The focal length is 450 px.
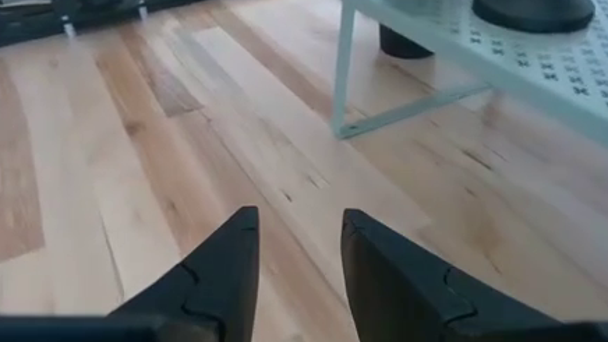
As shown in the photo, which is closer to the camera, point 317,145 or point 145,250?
point 145,250

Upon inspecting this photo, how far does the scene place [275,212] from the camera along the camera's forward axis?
345 mm

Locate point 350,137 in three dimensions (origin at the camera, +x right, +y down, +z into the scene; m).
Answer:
(0.041, -0.031, 0.417)

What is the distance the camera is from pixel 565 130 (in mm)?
422

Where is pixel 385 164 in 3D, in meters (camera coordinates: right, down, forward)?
(0.067, -0.006, 0.388)

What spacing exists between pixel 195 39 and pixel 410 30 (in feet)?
1.19

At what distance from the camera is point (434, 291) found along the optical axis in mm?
70

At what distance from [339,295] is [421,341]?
0.749 feet

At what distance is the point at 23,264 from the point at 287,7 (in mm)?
495

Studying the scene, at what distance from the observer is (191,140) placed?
0.41m

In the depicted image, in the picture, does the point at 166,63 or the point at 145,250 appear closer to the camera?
the point at 145,250

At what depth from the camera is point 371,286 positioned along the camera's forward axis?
0.09 meters

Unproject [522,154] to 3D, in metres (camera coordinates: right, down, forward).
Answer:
(0.180, -0.015, 0.397)

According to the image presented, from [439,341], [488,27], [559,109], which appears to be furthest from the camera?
[488,27]

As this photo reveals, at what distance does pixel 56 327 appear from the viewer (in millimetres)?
34

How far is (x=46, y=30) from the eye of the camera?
0.58 meters

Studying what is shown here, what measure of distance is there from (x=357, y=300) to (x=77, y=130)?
408mm

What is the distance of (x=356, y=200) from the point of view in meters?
0.36

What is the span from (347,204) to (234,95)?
0.19m

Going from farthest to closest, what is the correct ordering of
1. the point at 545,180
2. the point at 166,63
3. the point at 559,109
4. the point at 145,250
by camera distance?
the point at 166,63, the point at 545,180, the point at 145,250, the point at 559,109

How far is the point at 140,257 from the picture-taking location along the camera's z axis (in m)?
0.31

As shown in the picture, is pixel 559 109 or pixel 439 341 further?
pixel 559 109

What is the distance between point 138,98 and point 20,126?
0.397 ft
